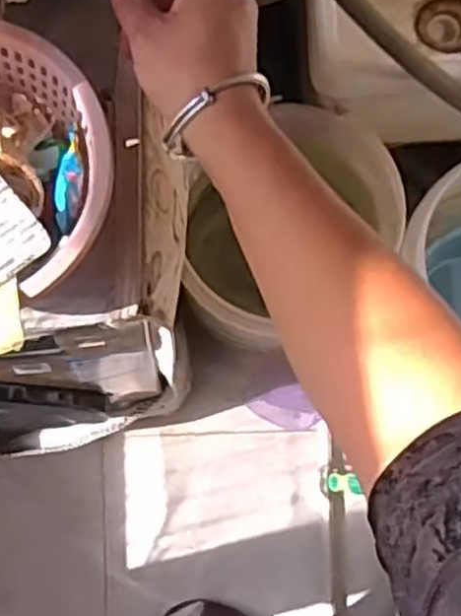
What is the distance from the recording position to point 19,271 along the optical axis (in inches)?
15.61

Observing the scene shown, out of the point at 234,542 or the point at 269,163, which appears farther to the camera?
the point at 234,542

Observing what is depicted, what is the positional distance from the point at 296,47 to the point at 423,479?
2.636 ft

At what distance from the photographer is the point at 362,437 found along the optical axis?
36.1 centimetres

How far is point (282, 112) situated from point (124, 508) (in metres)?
0.687

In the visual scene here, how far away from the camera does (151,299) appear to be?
486 millimetres

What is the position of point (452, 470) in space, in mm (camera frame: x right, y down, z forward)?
(86, 65, 302)

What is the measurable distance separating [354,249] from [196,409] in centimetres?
91.9

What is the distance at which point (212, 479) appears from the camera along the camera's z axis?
4.159ft

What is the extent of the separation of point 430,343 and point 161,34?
20.6cm

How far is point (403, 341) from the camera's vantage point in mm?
350

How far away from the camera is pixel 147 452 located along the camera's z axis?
1.256m

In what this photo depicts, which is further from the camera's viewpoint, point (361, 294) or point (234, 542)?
point (234, 542)

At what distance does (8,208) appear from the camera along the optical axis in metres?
0.404

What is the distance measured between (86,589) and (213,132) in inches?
41.04

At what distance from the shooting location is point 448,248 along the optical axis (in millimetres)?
1141

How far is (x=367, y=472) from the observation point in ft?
1.183

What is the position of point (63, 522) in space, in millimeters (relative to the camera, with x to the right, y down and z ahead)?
(-293, 378, 1250)

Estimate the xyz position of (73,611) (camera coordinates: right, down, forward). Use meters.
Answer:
(-0.270, 0.523, 1.217)

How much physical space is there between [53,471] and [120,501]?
0.426 feet
